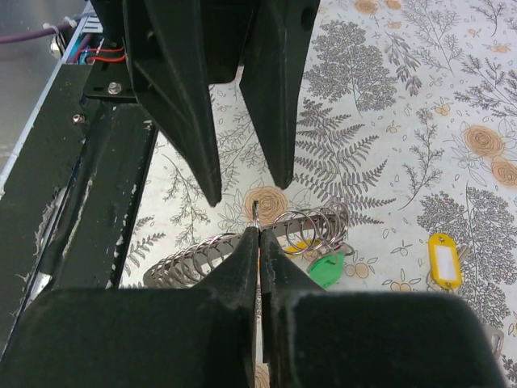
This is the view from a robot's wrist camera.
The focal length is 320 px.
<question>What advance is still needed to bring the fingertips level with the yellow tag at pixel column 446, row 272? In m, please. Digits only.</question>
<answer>0.035</answer>
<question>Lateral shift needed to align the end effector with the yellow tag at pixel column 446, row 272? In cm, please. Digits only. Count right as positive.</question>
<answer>15.0</answer>
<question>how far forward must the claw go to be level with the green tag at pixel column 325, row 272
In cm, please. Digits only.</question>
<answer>3.3</answer>
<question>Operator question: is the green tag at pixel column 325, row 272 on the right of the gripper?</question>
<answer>Yes</answer>
